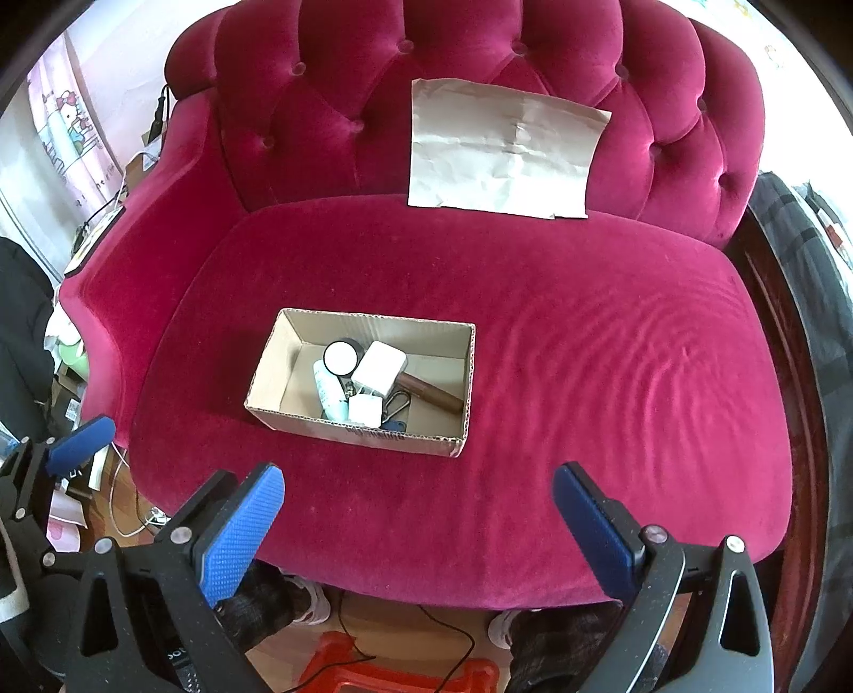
- where is the brown handle relative to the camera? answer as x, y, z in mm, using x right, y down, z forward.
= -5, 19, 335
